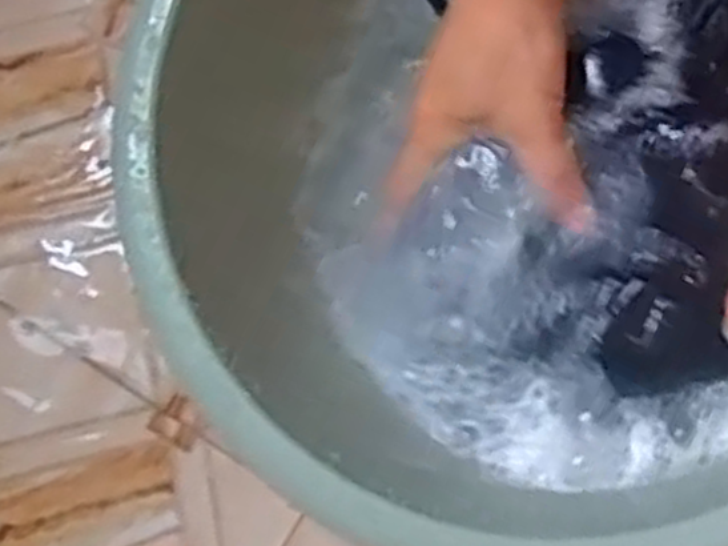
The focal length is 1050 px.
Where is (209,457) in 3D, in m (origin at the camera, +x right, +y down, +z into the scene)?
(-0.067, 0.084, 0.540)

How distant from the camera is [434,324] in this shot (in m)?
0.46

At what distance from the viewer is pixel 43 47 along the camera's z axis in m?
0.58

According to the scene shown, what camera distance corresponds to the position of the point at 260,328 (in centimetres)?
49.9

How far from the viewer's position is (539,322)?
0.45 meters

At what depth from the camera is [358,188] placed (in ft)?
1.67

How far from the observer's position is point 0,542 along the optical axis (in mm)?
558

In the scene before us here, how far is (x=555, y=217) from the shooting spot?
0.44 m

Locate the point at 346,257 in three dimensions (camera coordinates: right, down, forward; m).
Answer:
(-0.004, -0.008, 0.480)

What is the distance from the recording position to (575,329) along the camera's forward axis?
0.44 metres

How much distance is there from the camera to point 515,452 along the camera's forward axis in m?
0.45

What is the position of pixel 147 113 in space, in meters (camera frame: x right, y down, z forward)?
(-0.079, -0.063, 0.426)
